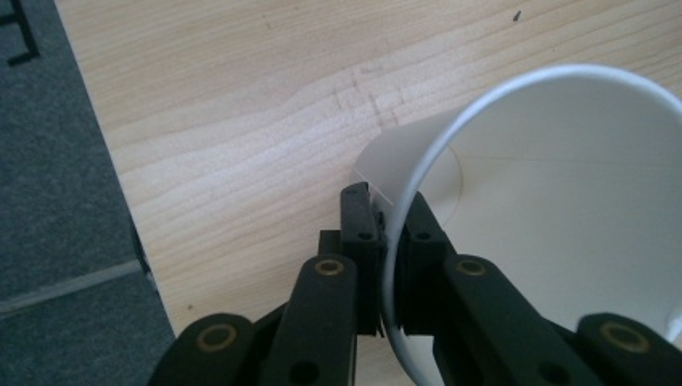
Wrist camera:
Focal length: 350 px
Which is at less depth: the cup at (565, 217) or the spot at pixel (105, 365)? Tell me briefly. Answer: The closer one is the cup at (565, 217).
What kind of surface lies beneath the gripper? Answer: It is a light-coloured surface with a wood grain.
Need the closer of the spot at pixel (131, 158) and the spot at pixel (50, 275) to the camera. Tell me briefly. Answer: Should be the spot at pixel (131, 158).
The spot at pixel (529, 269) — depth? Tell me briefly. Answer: It's 16.2 cm away.
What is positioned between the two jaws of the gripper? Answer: The rim of a white cup.
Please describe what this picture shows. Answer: A black robotic gripper is holding the rim of a white cup over a light wooden surface, with a dark grey floor visible at the left.
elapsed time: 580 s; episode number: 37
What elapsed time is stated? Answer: The stated elapsed time is 580 s.
